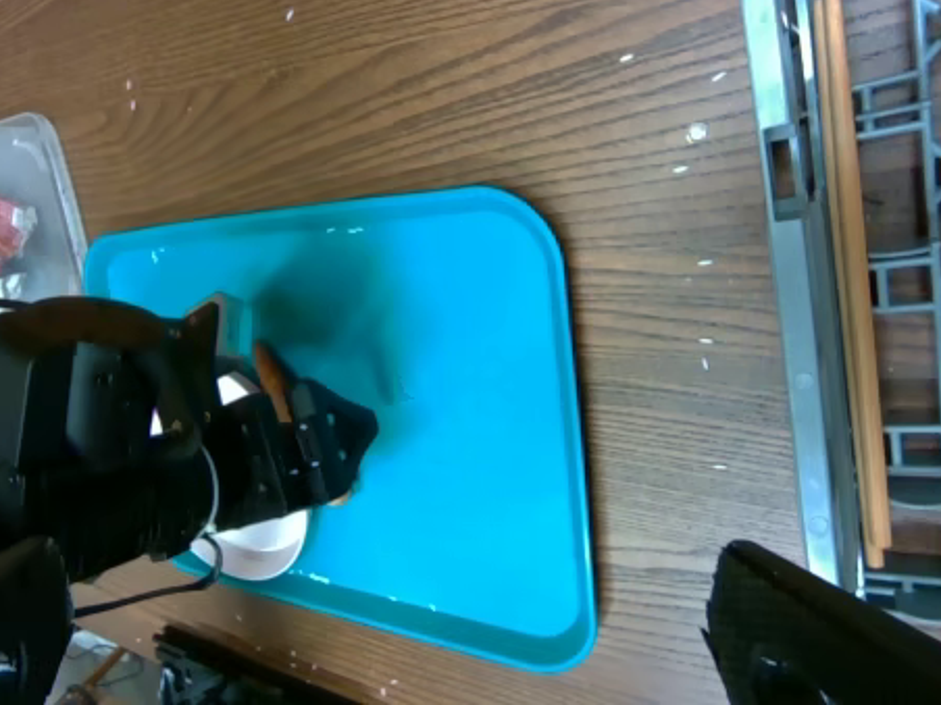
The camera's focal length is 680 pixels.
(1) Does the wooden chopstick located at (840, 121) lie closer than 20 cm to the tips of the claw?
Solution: no
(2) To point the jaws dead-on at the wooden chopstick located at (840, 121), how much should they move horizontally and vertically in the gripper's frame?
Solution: right: 17.1 cm and up: 3.7 cm
